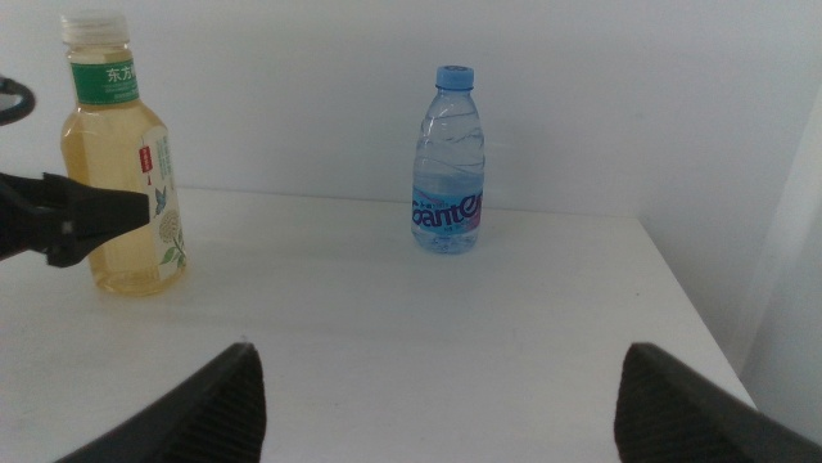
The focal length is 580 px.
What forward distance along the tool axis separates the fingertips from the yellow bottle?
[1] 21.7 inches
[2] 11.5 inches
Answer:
2
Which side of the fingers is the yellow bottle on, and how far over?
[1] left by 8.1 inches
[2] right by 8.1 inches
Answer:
1
